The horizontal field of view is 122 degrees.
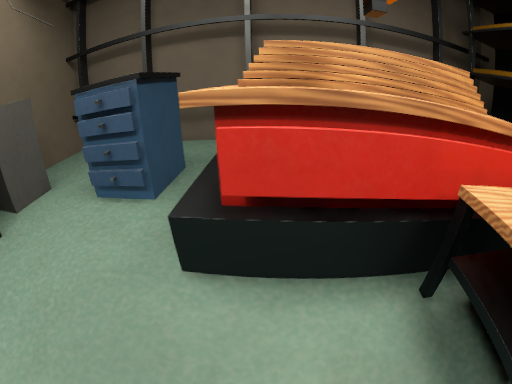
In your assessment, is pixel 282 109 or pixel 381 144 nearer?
pixel 381 144

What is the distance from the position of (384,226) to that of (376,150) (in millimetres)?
470

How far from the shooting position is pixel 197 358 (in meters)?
0.961

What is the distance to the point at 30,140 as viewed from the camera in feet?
7.724

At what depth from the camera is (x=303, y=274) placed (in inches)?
56.70

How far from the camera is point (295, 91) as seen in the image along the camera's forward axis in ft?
3.346

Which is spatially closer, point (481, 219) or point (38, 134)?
point (481, 219)

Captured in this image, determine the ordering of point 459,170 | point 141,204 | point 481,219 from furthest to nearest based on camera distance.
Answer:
point 141,204, point 481,219, point 459,170

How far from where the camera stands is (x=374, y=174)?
43.12 inches

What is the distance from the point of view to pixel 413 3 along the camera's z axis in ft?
10.012

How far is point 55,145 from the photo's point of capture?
4.078m

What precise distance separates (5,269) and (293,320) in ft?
8.371

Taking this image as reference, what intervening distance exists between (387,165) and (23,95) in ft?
19.519

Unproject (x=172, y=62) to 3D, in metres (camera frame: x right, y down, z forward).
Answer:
(-1.695, -2.629, 4.172)

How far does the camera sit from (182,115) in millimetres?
4668

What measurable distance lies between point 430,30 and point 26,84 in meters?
8.438

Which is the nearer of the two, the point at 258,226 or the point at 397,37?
the point at 258,226

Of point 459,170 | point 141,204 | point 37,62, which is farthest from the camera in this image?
point 37,62

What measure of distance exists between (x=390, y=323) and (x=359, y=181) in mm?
836

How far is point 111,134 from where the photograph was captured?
218.6 cm

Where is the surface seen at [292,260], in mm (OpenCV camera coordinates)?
(220, 413, 1394)

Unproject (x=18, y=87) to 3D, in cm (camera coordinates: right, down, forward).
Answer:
(-471.4, -207.4, 272.9)

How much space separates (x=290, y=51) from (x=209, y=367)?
1768 millimetres
